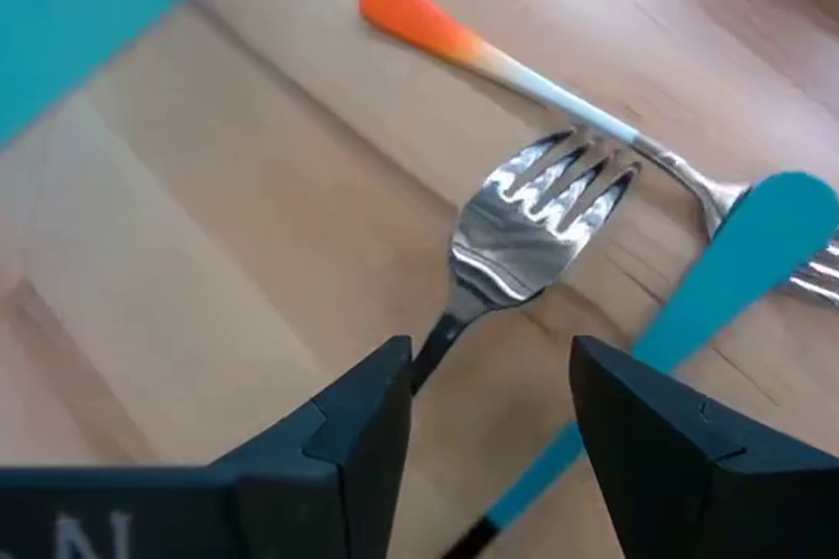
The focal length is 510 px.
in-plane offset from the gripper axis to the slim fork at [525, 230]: 0.2 inches to the right; 1.0 inches up
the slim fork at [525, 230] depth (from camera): 4.5 inches
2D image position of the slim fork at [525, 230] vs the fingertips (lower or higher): higher
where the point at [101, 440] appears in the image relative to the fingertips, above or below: below
